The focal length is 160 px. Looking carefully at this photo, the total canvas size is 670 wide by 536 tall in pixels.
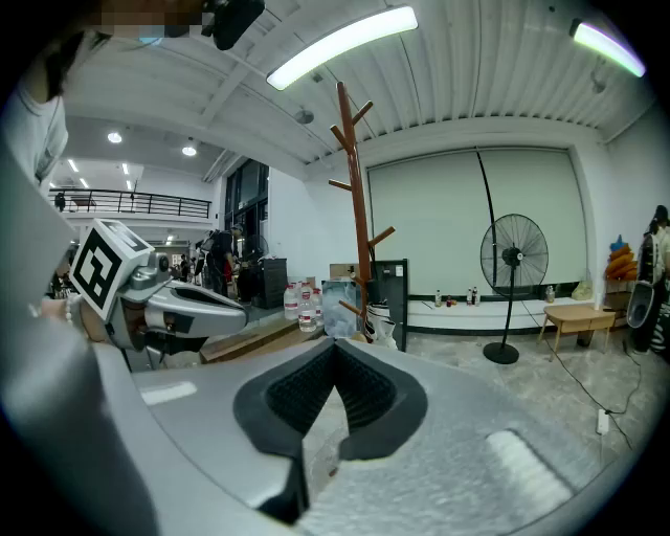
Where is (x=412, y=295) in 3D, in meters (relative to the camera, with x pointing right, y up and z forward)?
(1.086, -0.411, 2.075)

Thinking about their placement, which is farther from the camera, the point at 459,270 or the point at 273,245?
the point at 273,245

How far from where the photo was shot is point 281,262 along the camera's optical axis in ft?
8.640

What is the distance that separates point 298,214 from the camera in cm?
284.3

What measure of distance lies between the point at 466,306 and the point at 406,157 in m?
2.197

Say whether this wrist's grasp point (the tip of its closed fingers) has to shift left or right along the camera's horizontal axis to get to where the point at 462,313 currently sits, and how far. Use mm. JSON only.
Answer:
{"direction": "right", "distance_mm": 1554}

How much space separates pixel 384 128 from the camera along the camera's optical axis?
1.689 meters

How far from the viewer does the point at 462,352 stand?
1293 millimetres

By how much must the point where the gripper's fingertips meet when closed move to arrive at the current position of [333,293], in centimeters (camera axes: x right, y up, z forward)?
(-1.7, -28.2, 182.5)

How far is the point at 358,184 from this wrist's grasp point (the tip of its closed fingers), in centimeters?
41.3

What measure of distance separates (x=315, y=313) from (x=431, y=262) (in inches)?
66.76

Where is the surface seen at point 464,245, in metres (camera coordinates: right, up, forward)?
(1.632, 0.266, 1.681)

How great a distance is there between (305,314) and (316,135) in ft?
8.077

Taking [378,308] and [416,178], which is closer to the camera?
[378,308]

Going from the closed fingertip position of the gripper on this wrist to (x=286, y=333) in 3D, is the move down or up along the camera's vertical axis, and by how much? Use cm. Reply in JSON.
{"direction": "down", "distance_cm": 80.1}

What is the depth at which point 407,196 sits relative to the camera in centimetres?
201.0

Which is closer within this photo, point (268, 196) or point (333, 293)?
point (333, 293)

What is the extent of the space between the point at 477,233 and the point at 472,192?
0.549 meters

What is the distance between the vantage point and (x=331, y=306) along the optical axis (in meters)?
1.970

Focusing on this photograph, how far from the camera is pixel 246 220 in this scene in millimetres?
4285

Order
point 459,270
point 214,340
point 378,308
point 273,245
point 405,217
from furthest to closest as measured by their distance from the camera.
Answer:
1. point 273,245
2. point 405,217
3. point 459,270
4. point 214,340
5. point 378,308

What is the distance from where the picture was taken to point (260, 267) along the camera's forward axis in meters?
2.343

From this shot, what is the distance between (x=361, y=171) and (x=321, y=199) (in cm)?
79.3

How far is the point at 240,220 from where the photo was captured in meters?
4.499

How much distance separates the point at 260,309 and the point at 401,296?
211.0 centimetres

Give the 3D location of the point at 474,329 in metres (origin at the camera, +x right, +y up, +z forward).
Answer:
(1.704, -0.769, 1.498)

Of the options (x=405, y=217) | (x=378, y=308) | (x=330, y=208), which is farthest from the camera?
(x=330, y=208)
